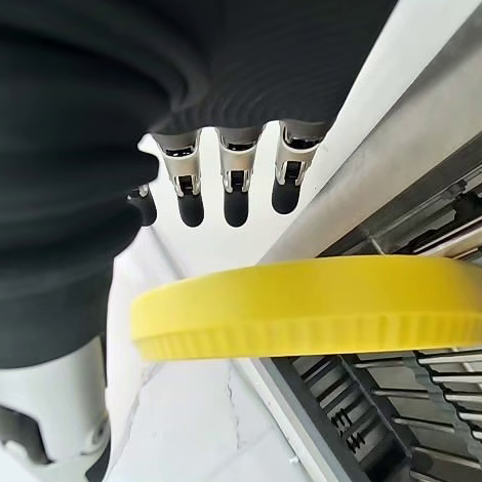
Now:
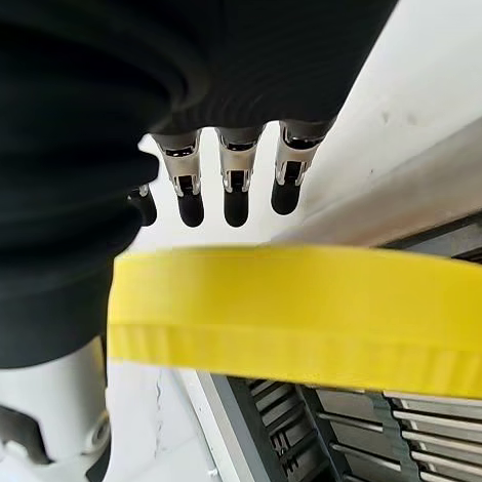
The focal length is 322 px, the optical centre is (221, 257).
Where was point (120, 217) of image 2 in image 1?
on the gripper
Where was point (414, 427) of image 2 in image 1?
[452, 388]
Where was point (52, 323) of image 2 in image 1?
on the gripper
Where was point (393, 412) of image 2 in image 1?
[432, 378]
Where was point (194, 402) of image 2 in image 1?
[263, 398]
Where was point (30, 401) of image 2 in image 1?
on the gripper
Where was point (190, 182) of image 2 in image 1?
on the gripper
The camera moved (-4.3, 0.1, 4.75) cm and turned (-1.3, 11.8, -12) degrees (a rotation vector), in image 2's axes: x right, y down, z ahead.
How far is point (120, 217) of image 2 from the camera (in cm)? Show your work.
Same point in image 1: it moves with the camera, so can't triangulate
Depth: about 6.4 cm
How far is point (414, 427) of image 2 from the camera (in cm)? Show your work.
Same point in image 1: (452, 388)
Lens distortion: small
With the camera's turn undone = (452, 388) rotated by (1.3, -11.8, 12) degrees = (336, 400)
Disparity in x = 336 - 414 = -78 px
Pixels from centre = 336 - 221 = 115 px
Depth = (focal length * move right - pixels from centre * move ahead) / disparity = (322 * (-4.3) - 115 * 4.75) / (-78) = (-1384.6 - 546.25) / (-78) = -1930.85 / (-78) = 24.8 cm
